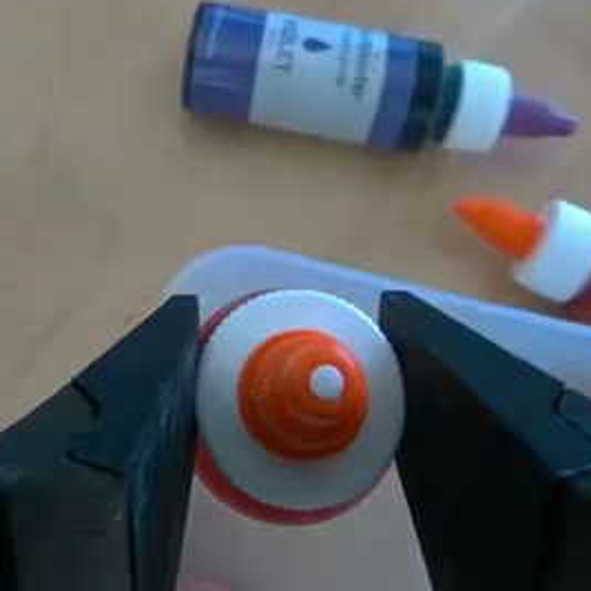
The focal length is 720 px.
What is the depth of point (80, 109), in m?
0.244
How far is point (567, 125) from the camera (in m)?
0.219
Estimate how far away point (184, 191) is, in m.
0.235
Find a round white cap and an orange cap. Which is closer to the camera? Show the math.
Round white cap: at (556, 271), depth ≈ 20.1 cm
Orange cap: at (299, 379), depth ≈ 8.4 cm
Depths: 8.4 < 20.1
Closer: orange cap
